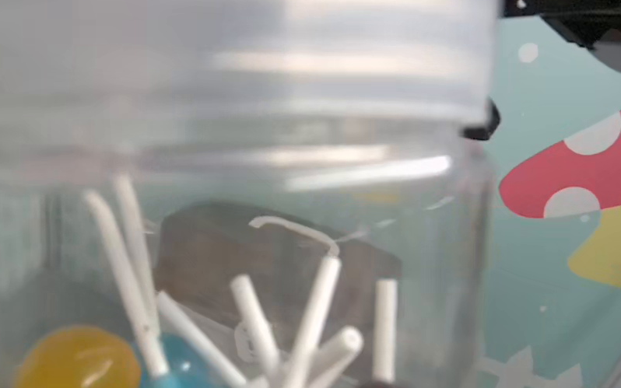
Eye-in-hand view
Work out how far the spot at pixel <499, 285> is from the spot at pixel <490, 356>. I need it in mm. Answer in a sentence.
The segment joining the spot at pixel <499, 285> and the spot at pixel <490, 356> has a length of 98 millimeters.
Depth estimate for the spot at pixel <578, 196>, please. I need it in mm. Answer in a sentence.
The spot at pixel <578, 196> lies at roughly 698 millimeters from the camera.
What's the distance from my viewpoint to the spot at pixel <499, 285>? I need it in mm. Answer in a sentence.
In this image, the depth of the spot at pixel <499, 285> is roughly 734 millimeters.
Looking at this photo, what's the depth of the spot at pixel <490, 356>? I need it in mm. Answer in a sentence.
Relative to the camera, the spot at pixel <490, 356> sits at a depth of 753 millimeters.
Tell me the distance from the viewpoint to the spot at pixel <513, 340>. I need it in mm. Answer in a sentence.
Relative to the camera, the spot at pixel <513, 340> sits at a depth of 742 millimeters.
Looking at this photo, what's the depth of the spot at pixel <577, 333>? I need it in mm. Answer in a sentence.
Looking through the camera, the spot at pixel <577, 333> is about 726 millimeters away.
Give me the depth of the spot at pixel <504, 238>. I need it in mm. Answer in a sentence.
From where the picture was taken, the spot at pixel <504, 238> is about 723 millimeters away.
Measure the spot at pixel <513, 340> to the spot at pixel <578, 196>, straight line. I need it in mm. Answer in a sentence.
The actual distance between the spot at pixel <513, 340> and the spot at pixel <578, 196> is close to 192 millimeters.
